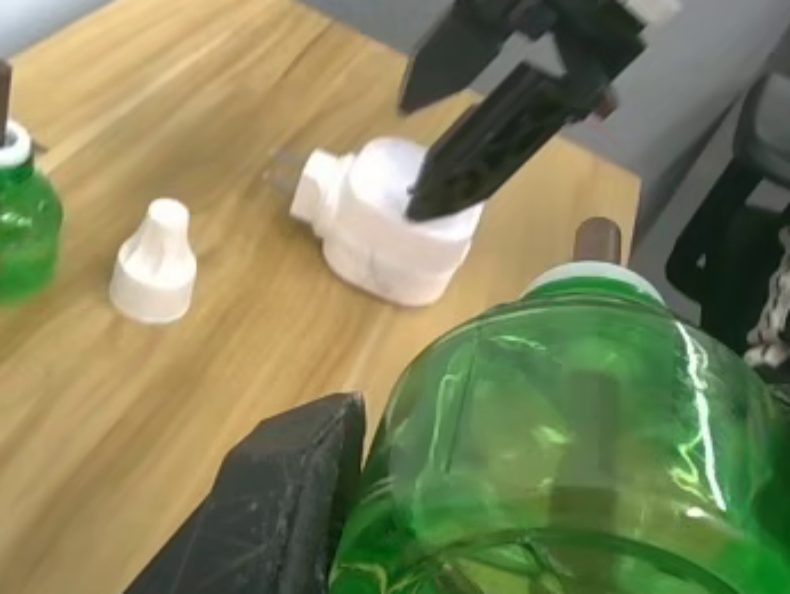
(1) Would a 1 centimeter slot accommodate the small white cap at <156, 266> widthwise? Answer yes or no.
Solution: No.
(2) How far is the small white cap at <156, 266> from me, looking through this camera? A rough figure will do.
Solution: 29 centimeters.
